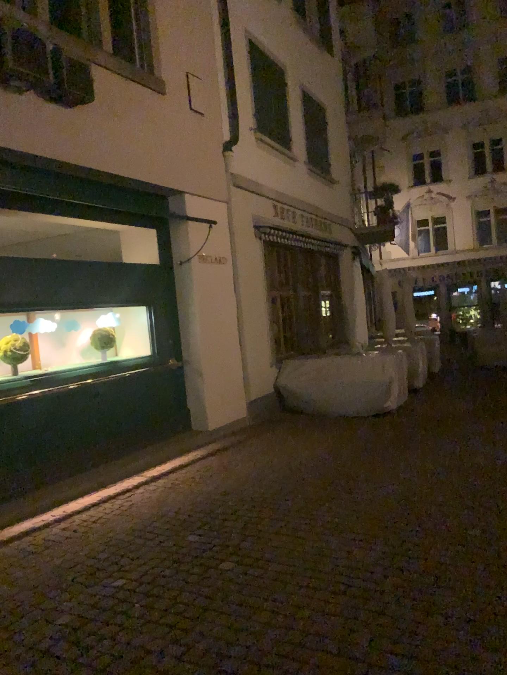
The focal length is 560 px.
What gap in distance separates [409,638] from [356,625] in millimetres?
264

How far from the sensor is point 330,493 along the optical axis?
4.95m

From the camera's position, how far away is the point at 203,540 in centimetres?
402

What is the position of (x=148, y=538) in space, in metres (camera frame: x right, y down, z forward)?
(-0.76, 1.52, 4.12)

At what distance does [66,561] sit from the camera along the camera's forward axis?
149 inches

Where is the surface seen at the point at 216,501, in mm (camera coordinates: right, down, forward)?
(-308, 1471, 4852)

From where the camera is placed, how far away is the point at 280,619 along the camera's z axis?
116 inches

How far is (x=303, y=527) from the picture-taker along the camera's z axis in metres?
4.18

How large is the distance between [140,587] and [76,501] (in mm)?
1757

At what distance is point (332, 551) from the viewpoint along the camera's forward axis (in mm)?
3738

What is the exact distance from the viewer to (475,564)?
348 centimetres

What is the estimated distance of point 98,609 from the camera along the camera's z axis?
3.16m

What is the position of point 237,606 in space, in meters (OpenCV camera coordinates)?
(-0.08, 1.51, 3.09)

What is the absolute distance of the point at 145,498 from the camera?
4.97 m
